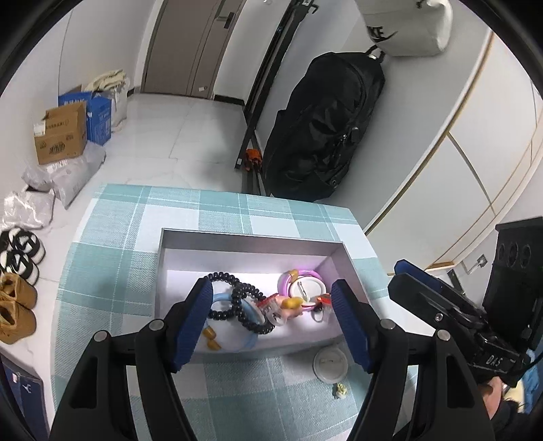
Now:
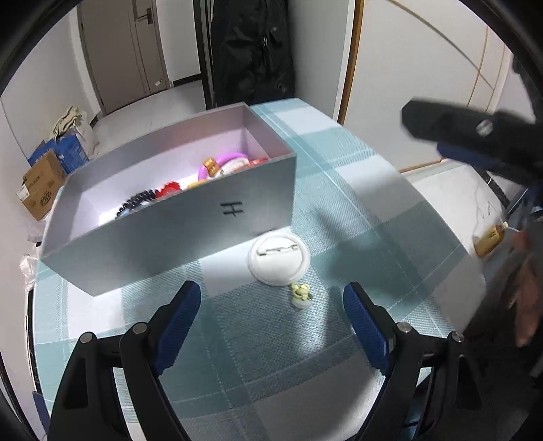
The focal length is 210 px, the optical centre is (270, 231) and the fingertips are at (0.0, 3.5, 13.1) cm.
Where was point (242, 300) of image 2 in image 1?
[306, 390]
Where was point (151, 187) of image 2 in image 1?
[234, 271]
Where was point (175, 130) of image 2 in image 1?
[275, 241]
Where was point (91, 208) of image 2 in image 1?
[167, 259]
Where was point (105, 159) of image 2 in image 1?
[202, 236]
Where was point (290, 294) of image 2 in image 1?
[334, 389]
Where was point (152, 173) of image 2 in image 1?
[242, 261]
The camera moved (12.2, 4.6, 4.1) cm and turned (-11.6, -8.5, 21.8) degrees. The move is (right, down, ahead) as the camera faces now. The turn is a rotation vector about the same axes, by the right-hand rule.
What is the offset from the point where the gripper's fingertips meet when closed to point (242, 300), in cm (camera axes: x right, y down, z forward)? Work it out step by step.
Same point in image 1: (306, 390)
Lens distortion: too large to triangulate
Depth by eye ≈ 12.6 cm
Right of the camera ≈ -1.8 cm
Down from the camera ≈ 4.4 cm
From the fingertips = (right, down, depth) − fingertips = (-1.8, 4.4, 12.6) − (0.0, 3.5, 13.1) = (-1.8, 0.9, -0.5) cm
Between the fingers? yes
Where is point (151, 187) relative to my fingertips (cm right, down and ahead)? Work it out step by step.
Same point in image 1: (234, 271)
Lens distortion: too large to triangulate
Depth by eye ≈ 17.9 cm
Right of the camera ≈ -11.8 cm
Down from the camera ≈ -4.3 cm
From the fingertips = (right, down, depth) − fingertips = (-11.8, -4.3, 17.9) − (0.0, 3.5, 13.1) = (-11.8, -7.8, 4.8) cm
Between the fingers? no
